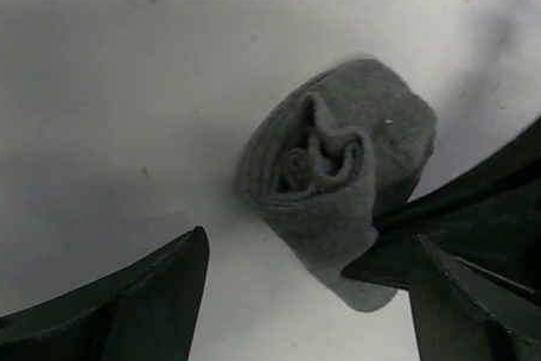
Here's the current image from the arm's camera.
[request] What distance is the soft grey knitted sock from the robot's fingertips? In cm, please.
[reply] 3.7 centimeters
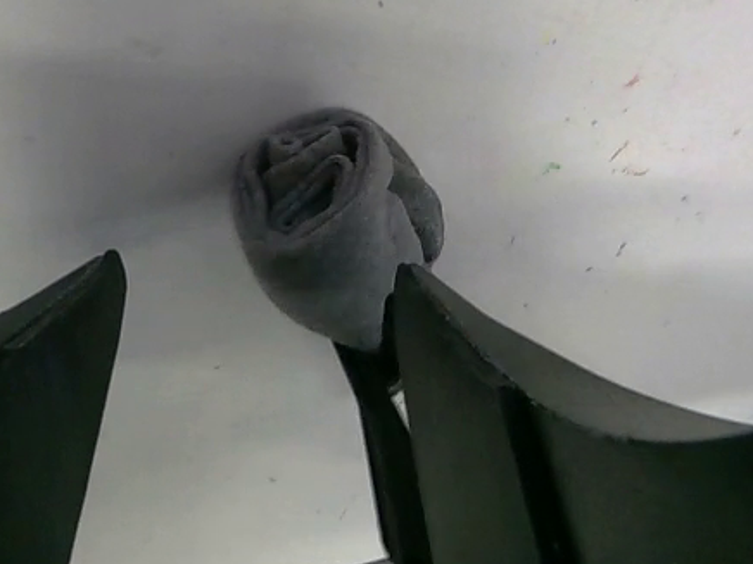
[request] What distance is the soft grey knitted sock from the robot's fingertips? In cm, please.
[reply] 2.5 centimeters
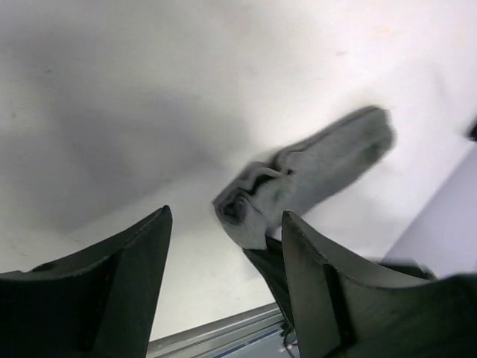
[request] What distance is the soft grey knitted sock from the robot's fingertips? In cm, please.
[reply] 12.6 centimeters
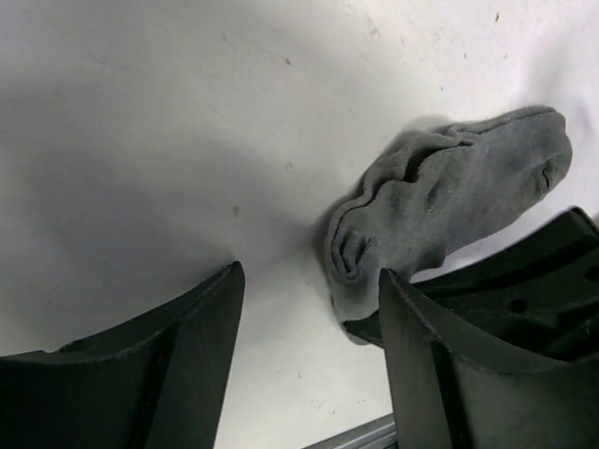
[request] What distance is the soft grey knitted sock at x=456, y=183 from the robot's fingertips? In cm, please.
[reply] 9.8 centimeters
